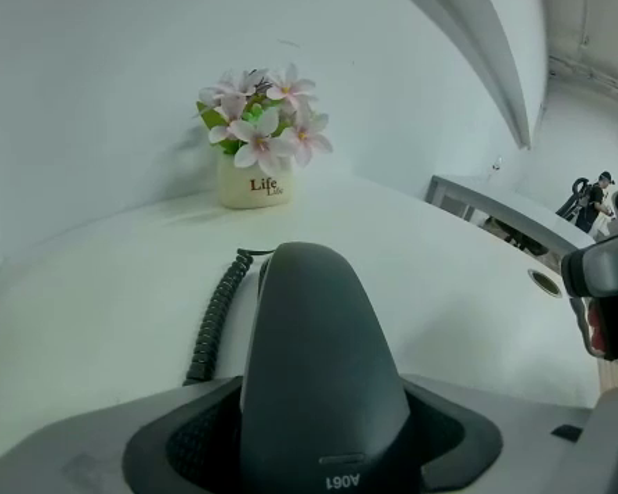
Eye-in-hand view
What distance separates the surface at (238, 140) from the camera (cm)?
approx. 24.4 cm
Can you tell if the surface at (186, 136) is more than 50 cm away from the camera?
no
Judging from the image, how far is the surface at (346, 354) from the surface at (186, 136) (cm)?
approx. 39.1 cm
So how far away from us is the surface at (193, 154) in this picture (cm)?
approx. 32.9 cm
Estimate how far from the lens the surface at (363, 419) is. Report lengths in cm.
approx. 5.7 cm
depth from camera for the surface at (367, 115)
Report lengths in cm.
approx. 51.3 cm
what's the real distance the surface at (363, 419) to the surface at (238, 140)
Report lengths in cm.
approx. 28.8 cm
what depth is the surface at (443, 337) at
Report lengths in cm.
approx. 13.6 cm
